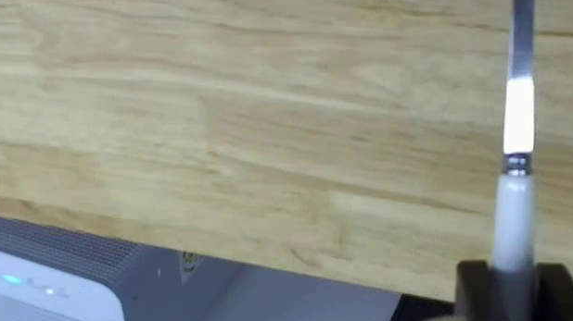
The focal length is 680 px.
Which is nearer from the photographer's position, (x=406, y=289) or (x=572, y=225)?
(x=572, y=225)

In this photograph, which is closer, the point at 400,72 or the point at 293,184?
the point at 400,72

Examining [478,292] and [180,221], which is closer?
[478,292]

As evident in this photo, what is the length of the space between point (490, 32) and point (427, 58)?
34 mm

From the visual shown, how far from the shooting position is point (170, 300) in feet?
3.33

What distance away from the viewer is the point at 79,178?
0.49 m

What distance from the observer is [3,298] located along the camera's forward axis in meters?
1.01

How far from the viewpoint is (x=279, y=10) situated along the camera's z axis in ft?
1.17

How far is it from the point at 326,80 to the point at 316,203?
0.08 m

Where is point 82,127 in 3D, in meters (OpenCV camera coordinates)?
(-0.126, -0.020, 0.459)

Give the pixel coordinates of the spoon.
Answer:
[521, 13]

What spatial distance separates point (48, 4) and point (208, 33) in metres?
0.10

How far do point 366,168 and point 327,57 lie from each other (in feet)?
0.22

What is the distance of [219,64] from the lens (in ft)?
1.27

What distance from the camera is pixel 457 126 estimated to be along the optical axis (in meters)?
0.34

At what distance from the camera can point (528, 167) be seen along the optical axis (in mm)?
156

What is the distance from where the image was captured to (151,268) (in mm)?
956

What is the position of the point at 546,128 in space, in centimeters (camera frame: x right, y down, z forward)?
(12.7, -1.7, 32.2)
